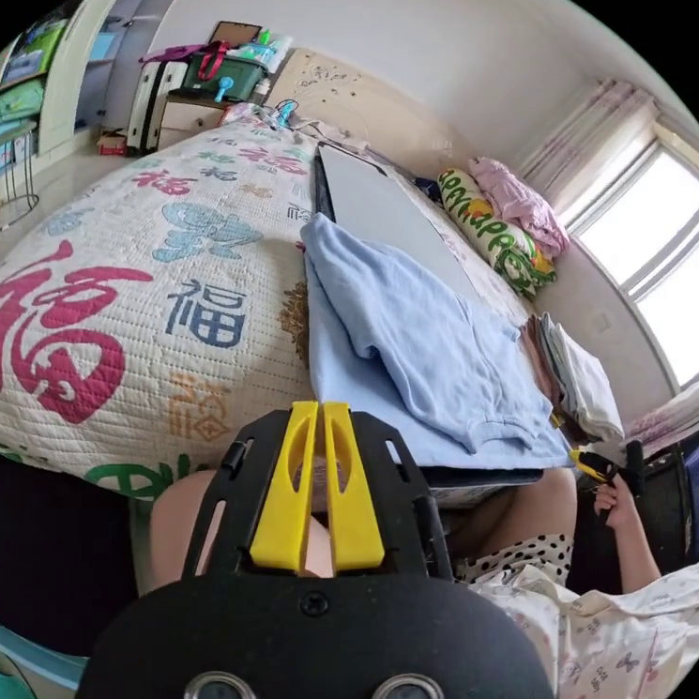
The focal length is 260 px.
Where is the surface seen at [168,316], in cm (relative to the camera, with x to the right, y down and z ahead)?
(-24.5, -5.5, 31.0)

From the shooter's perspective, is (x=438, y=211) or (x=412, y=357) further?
(x=438, y=211)

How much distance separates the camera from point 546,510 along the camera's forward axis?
62.2cm

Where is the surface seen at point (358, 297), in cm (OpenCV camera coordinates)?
(1.7, -9.1, 46.7)

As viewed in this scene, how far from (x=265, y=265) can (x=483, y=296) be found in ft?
3.53

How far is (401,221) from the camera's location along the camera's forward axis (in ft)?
3.63

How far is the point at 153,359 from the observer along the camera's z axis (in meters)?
0.27

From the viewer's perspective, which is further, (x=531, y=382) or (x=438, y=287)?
(x=531, y=382)

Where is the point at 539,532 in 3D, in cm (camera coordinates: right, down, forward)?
(62.1, 52.8, 57.6)

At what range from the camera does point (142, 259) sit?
346 mm

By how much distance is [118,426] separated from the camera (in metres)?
0.25

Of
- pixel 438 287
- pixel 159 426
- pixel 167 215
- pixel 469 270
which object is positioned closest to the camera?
pixel 159 426

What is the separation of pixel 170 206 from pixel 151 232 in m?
0.14

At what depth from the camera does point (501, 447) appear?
511mm

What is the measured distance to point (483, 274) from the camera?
1.60 metres

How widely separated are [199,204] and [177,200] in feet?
0.18

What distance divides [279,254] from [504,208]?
2.30m

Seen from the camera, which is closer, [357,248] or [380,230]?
[357,248]

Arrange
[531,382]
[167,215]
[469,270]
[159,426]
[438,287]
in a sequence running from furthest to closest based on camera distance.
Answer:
[469,270] → [531,382] → [438,287] → [167,215] → [159,426]

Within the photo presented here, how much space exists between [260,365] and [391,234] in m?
0.75

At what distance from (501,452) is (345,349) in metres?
0.41

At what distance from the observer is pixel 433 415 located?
0.43m

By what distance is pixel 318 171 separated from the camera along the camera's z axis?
113.3 cm
